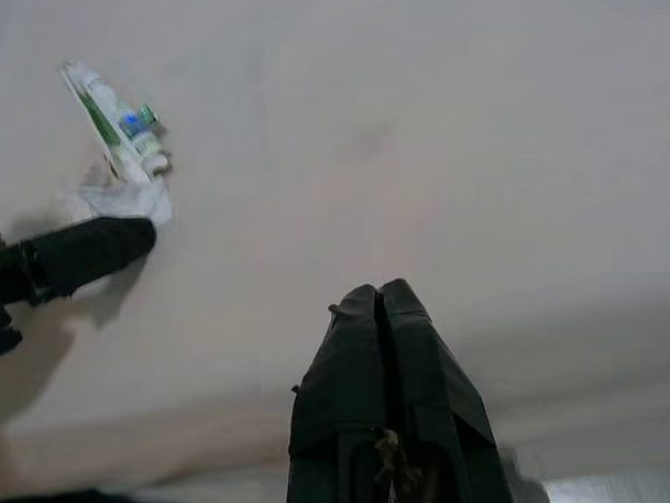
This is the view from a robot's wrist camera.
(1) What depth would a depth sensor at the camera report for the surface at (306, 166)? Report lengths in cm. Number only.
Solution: 22
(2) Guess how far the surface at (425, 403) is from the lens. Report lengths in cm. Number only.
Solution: 7
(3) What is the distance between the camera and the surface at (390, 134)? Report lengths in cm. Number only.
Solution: 21
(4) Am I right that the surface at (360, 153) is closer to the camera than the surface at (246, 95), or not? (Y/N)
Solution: Y
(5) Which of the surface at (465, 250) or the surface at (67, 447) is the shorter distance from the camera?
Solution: surface at (465, 250)
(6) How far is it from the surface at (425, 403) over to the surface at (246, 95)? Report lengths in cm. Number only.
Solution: 23
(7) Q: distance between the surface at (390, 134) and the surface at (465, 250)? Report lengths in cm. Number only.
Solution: 7
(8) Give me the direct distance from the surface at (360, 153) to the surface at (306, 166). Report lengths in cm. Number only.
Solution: 3
